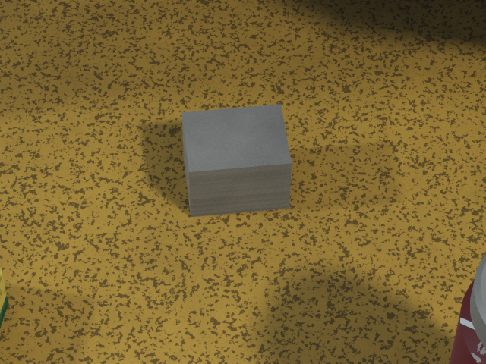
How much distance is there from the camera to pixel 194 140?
666 mm

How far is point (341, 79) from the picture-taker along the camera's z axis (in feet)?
2.404

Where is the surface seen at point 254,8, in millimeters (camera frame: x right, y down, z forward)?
(6, -88, 763)

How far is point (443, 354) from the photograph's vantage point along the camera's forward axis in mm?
634

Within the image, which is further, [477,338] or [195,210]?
[195,210]

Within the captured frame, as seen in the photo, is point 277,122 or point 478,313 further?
point 277,122

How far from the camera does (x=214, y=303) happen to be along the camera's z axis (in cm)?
65.0

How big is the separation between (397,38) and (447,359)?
18.8 centimetres

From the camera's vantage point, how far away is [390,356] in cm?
63.3

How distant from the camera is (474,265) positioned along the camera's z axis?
0.663 metres

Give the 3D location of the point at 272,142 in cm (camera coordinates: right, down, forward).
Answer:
(1.3, -1.8, 66.5)

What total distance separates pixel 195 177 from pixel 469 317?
17.6 centimetres

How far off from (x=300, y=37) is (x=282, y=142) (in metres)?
0.102

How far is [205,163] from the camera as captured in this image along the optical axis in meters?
0.657

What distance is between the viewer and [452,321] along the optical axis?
2.114 ft

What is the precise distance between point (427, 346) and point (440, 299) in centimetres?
2.6

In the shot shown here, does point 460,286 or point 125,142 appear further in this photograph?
point 125,142
